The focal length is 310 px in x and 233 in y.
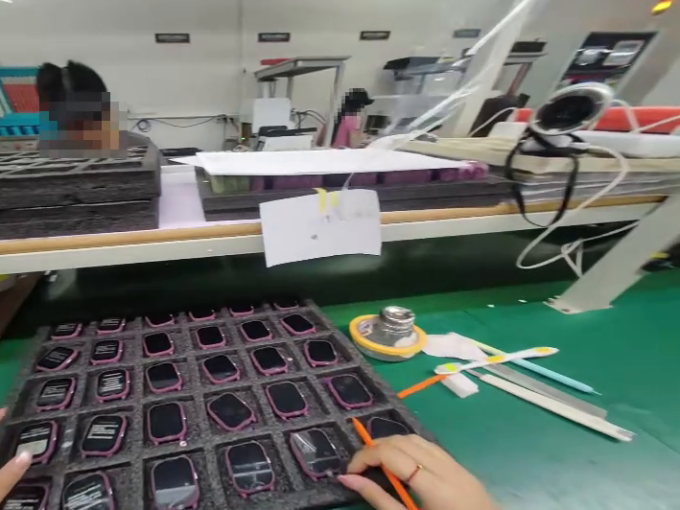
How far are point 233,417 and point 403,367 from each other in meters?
0.262

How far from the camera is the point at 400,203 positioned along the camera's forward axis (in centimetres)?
43.9

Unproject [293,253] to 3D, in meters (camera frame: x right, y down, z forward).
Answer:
(-0.053, -0.003, 0.363)

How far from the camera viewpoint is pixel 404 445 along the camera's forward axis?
27.4 cm

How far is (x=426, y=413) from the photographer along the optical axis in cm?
40.8

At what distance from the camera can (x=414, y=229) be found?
0.484 meters

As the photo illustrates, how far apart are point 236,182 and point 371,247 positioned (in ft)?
0.601

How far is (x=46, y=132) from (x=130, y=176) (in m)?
0.794

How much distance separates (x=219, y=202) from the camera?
32.5 cm

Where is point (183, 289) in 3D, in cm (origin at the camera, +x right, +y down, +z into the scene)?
(-34.3, 10.2, 63.0)

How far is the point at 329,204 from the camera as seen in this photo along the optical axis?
1.222 feet

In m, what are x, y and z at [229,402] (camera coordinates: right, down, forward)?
(-0.115, 0.219, 0.312)

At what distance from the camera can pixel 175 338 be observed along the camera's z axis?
38.1 cm

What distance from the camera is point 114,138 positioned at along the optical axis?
0.744m

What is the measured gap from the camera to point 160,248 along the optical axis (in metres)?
0.281
